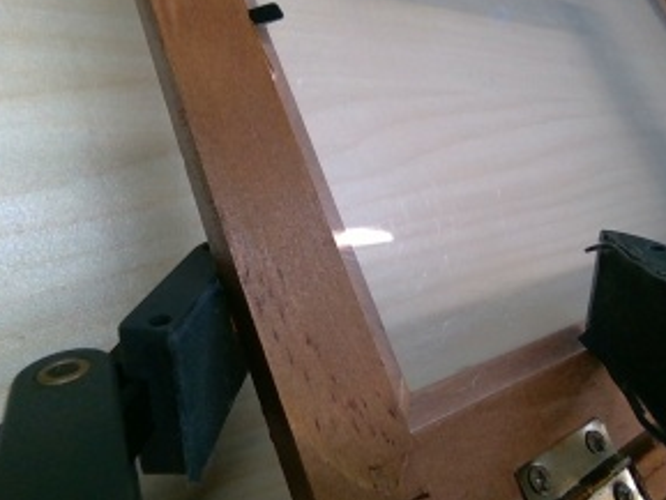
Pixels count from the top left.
pixel (238,171) depth (from camera) ... 0.08 m
pixel (436,427) distance from lens ... 0.07 m
camera-to-pixel (604,61) distance ... 0.26 m
est. distance pixel (436,427) to pixel (604,61) ... 0.27 m
